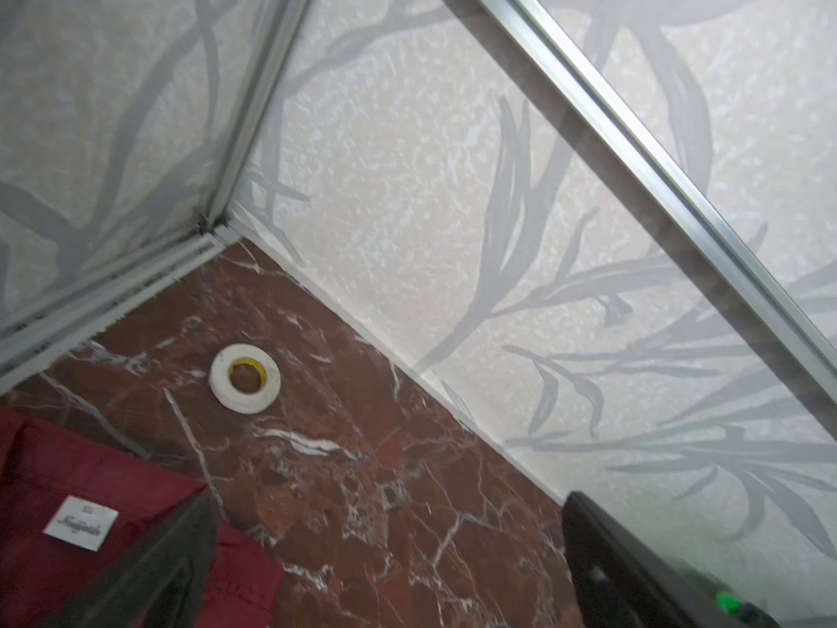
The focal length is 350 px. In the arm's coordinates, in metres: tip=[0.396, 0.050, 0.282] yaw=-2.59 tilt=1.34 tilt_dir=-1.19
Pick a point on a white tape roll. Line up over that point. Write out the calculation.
White tape roll: at (245, 378)
Where the gripper would land: below the picture
Gap right in the picture ≈ 0.005 m
Gap up in the picture ≈ 0.205 m
Picture right, in the arm's axes = (cos(yaw), sin(yaw)) = (cos(-2.59), sin(-2.59)) = (-0.852, -0.524)
Picture up, in the arm's axes = (-sin(yaw), cos(yaw)) = (0.524, -0.852)
Move = gap right × picture right + gap up × picture up = 0.005 × (-0.852, -0.524) + 0.205 × (0.524, -0.852) = (0.103, -0.177) m
New position = tip + move = (0.396, 0.050) + (0.103, -0.177) = (0.499, -0.127) m
Distance to move = √(0.103² + (-0.177)²) = 0.205 m
Lined up before moving (within 0.02 m)? 0.205 ≥ 0.02, so no
